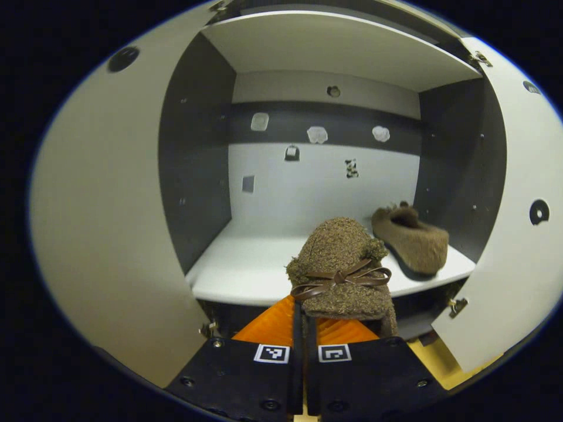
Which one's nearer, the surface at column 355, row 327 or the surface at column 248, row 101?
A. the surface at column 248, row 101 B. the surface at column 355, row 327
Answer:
B
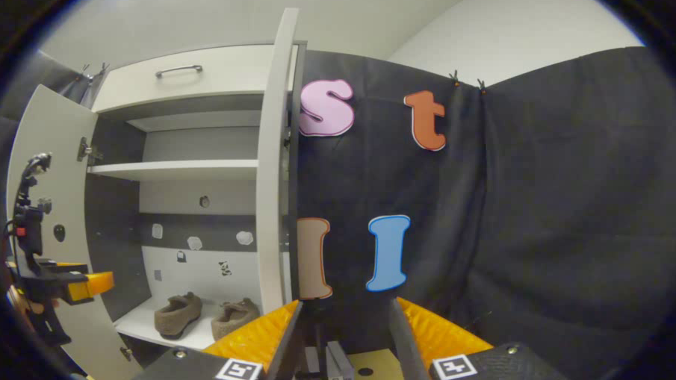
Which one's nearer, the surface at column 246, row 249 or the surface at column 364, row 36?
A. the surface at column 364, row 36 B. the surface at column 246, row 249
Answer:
B
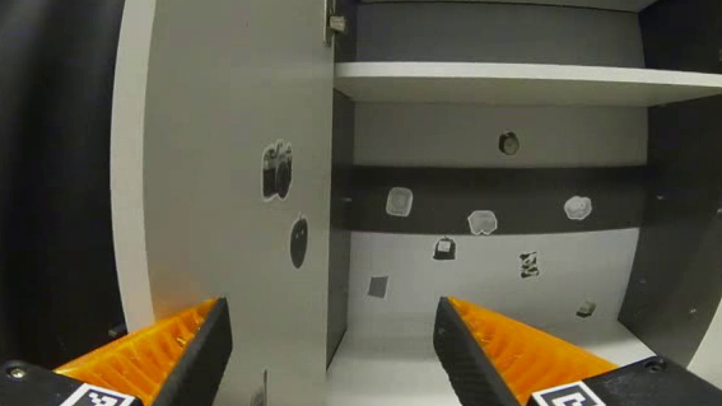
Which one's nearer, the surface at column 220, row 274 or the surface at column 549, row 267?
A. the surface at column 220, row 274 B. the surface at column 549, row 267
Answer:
A
